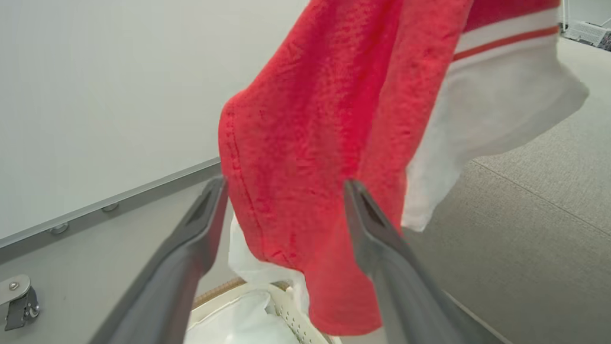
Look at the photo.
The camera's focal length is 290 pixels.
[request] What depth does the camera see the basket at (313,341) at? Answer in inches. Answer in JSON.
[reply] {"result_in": 16.1}
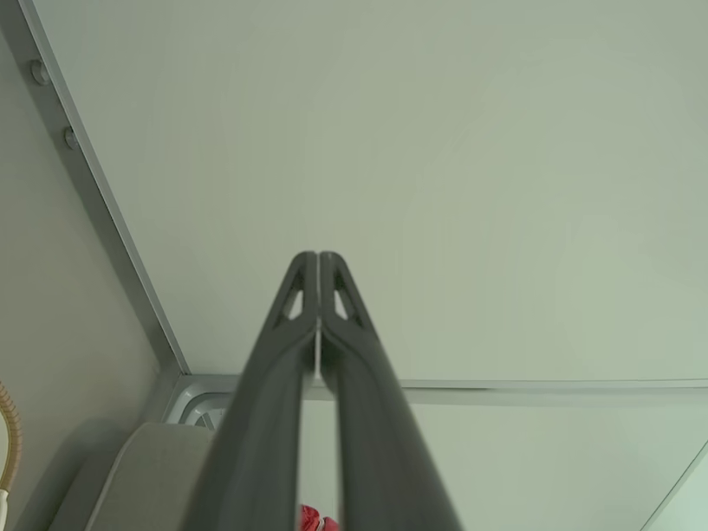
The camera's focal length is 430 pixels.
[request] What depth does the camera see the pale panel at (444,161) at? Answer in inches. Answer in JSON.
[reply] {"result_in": 23.5}
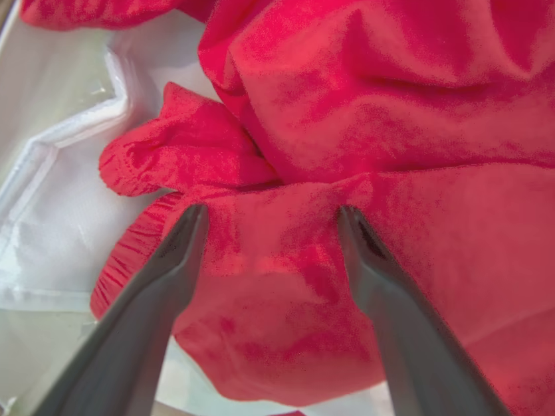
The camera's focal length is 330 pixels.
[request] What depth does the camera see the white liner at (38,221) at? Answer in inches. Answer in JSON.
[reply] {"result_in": 4.6}
